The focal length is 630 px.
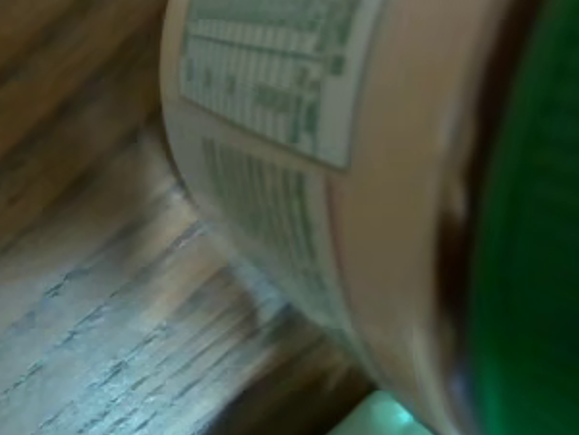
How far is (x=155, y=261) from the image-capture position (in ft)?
0.312

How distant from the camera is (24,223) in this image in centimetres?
8.3

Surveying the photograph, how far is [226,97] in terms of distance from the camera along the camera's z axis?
0.230 ft

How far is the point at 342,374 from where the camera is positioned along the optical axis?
12.1 cm

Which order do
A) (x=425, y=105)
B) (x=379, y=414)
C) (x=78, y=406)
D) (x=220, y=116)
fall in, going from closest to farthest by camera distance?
(x=425, y=105), (x=220, y=116), (x=78, y=406), (x=379, y=414)

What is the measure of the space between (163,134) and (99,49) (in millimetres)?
15

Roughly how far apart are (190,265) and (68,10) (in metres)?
0.042

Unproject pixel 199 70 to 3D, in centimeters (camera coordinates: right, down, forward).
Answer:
(-1.1, -1.7, 7.5)

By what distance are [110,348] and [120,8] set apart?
51 millimetres

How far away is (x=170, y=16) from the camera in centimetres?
8.2

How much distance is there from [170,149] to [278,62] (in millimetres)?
33

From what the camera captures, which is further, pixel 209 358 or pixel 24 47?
pixel 209 358

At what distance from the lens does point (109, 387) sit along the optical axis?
0.098 meters

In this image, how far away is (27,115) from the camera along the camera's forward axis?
0.079 metres

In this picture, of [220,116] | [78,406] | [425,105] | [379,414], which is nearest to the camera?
[425,105]

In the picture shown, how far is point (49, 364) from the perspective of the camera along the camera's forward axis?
0.091 m

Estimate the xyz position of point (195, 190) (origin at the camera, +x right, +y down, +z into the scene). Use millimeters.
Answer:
(-13, -4, 89)

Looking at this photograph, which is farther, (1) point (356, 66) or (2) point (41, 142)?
(2) point (41, 142)

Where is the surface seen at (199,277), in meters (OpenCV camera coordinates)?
(-0.015, 0.010, 0.100)

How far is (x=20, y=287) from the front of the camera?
85mm

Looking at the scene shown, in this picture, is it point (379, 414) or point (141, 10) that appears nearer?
point (141, 10)

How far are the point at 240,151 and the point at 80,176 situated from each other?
28 millimetres
